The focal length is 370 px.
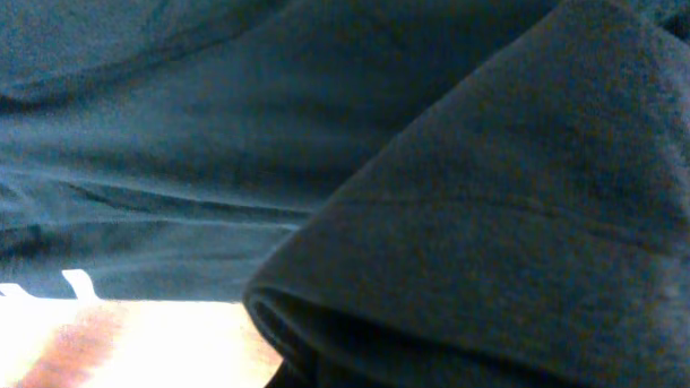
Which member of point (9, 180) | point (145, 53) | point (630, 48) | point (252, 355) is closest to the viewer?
point (630, 48)

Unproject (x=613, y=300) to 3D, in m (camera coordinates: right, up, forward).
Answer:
(0.057, -0.023, 0.078)

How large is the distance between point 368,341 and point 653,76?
0.396ft

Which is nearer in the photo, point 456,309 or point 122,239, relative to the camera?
point 456,309

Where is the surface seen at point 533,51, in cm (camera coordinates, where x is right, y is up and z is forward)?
(5.9, 4.5, 11.4)

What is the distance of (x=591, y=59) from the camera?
0.366 feet

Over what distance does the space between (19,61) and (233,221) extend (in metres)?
0.131

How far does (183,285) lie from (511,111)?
21.3 cm

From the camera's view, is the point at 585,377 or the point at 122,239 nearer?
the point at 585,377

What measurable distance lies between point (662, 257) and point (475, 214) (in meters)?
0.048

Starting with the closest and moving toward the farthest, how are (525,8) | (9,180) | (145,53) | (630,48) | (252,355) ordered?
1. (630,48)
2. (525,8)
3. (145,53)
4. (9,180)
5. (252,355)

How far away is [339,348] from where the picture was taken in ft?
0.224

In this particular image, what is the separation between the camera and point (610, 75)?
0.110 meters

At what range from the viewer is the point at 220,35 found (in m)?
0.168

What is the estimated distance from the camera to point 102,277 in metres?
0.232

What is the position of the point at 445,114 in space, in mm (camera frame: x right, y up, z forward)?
(28, 22, 102)

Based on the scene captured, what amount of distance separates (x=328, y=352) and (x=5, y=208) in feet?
0.831

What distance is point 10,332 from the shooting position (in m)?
0.281

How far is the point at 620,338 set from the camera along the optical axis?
73 millimetres

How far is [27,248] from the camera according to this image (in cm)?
23.3

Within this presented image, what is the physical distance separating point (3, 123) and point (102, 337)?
0.539 feet

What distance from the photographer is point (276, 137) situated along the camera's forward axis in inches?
7.14
